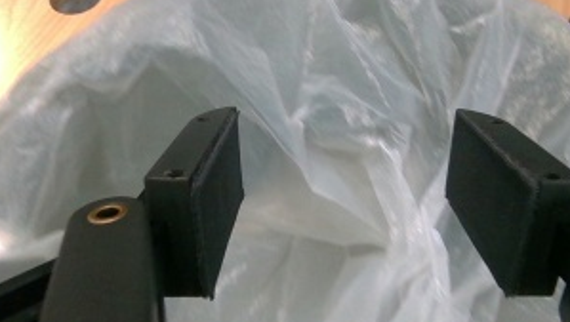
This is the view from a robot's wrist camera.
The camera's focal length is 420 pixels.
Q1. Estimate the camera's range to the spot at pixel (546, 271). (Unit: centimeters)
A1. approx. 7.6 cm

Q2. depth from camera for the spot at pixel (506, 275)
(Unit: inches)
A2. approx. 3.2 in

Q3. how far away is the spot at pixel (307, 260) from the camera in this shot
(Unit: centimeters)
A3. approx. 28.7 cm

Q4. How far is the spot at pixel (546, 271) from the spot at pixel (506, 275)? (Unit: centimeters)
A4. approx. 0.8 cm

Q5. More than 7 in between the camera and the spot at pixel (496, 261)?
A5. no

